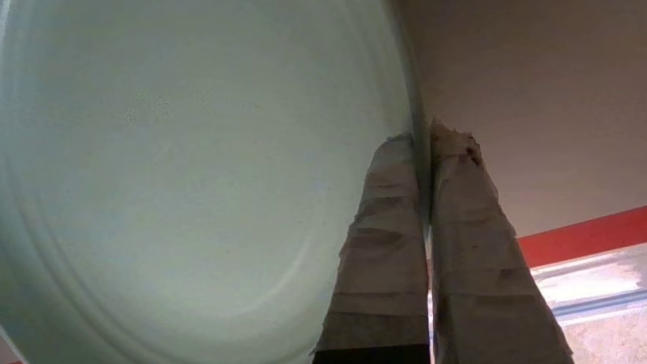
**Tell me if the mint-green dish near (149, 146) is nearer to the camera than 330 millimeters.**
Yes.

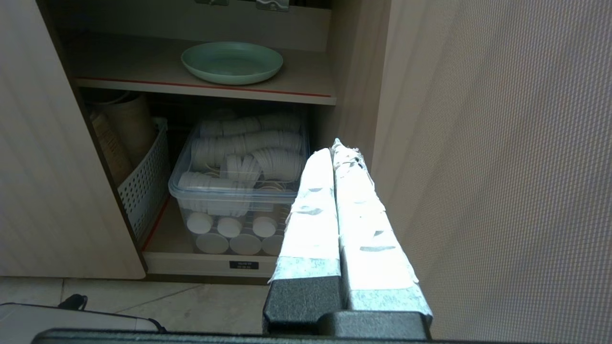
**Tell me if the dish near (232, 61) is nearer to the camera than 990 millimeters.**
Yes.

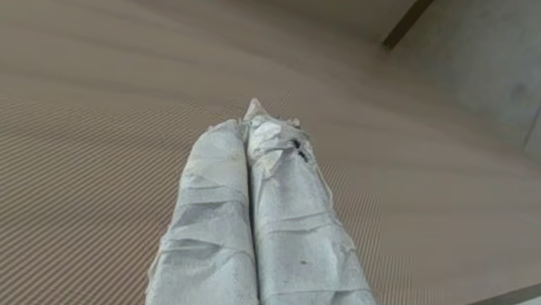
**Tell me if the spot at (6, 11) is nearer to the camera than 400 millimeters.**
Yes.

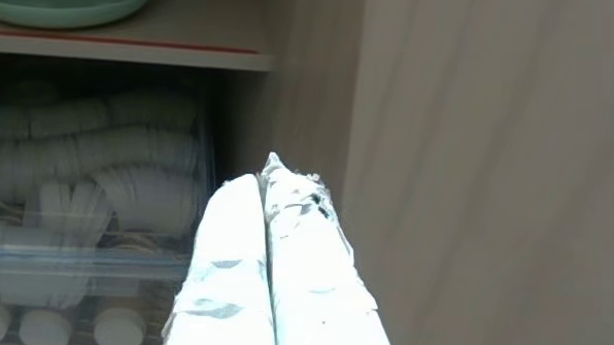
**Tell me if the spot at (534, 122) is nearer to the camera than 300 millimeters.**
Yes.

